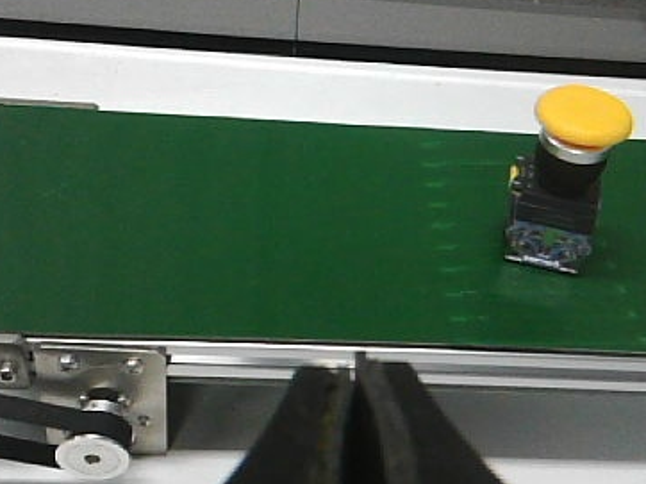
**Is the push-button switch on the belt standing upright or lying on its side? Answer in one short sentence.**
It is standing upright.

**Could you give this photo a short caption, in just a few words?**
Push-button switch on a green conveyor belt

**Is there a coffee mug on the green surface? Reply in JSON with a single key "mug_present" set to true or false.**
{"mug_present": false}

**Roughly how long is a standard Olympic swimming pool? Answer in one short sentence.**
An Olympic swimming pool is 50 metres long.

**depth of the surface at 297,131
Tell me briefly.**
I'd say 445 millimeters.

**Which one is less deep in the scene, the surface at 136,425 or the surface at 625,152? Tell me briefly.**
Going with the surface at 136,425.

